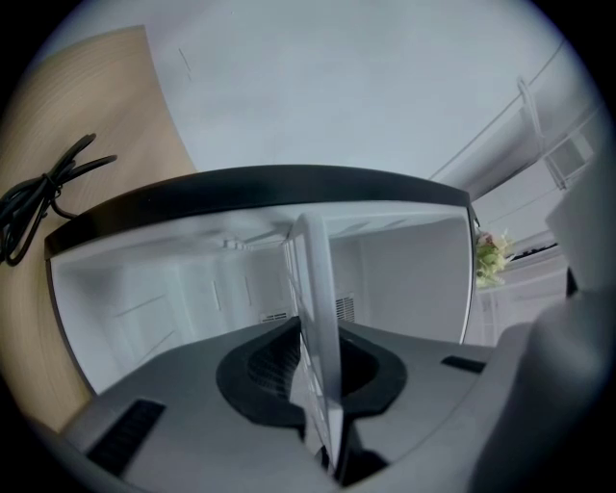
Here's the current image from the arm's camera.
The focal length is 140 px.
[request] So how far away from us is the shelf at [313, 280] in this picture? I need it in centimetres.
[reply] 6.1 centimetres
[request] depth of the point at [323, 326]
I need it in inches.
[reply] 2.5 inches
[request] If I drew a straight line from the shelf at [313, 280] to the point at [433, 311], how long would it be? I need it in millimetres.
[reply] 213 millimetres
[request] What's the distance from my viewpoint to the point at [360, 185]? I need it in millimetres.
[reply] 76 millimetres
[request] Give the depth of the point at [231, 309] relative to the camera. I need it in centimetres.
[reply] 22.4 centimetres
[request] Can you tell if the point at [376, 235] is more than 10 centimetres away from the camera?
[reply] yes
